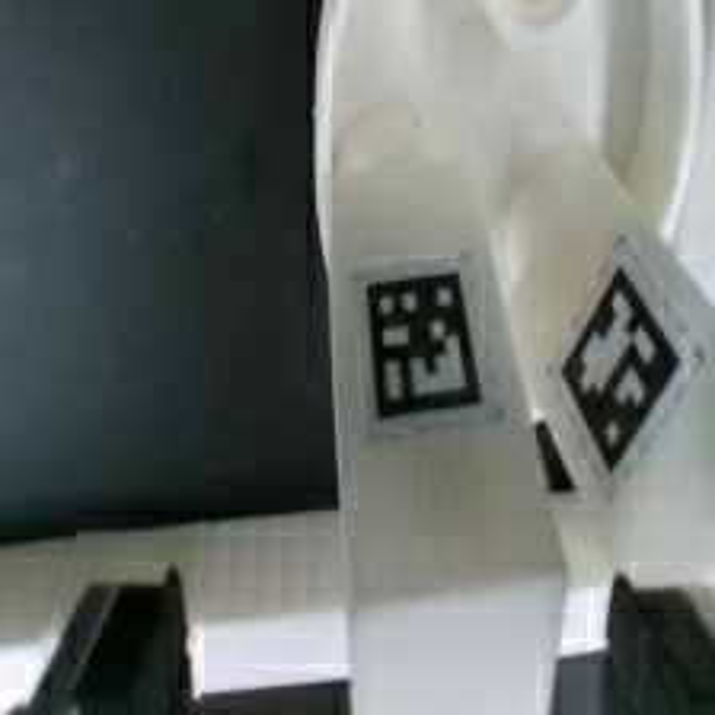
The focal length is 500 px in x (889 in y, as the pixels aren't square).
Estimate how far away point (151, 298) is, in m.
0.17
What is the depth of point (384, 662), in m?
0.09
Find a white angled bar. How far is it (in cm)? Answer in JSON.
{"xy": [454, 563], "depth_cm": 8.4}
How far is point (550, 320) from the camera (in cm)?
13.8
